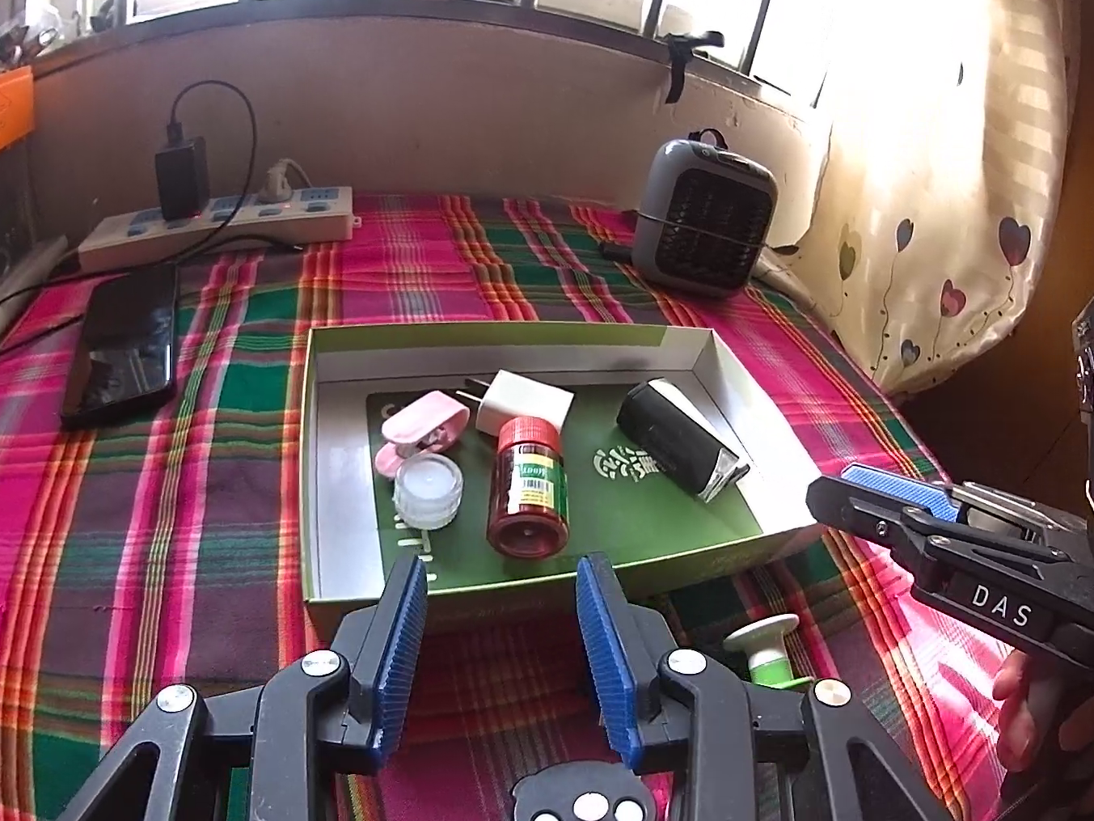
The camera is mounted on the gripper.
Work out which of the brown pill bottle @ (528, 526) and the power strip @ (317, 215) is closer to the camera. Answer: the brown pill bottle
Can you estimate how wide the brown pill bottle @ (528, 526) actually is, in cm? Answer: 2.9 cm
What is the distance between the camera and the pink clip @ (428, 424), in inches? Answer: 8.2 in
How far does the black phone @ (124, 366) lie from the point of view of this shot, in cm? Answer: 22.4 cm
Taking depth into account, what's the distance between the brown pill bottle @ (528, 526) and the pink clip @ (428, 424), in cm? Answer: 6.3 cm
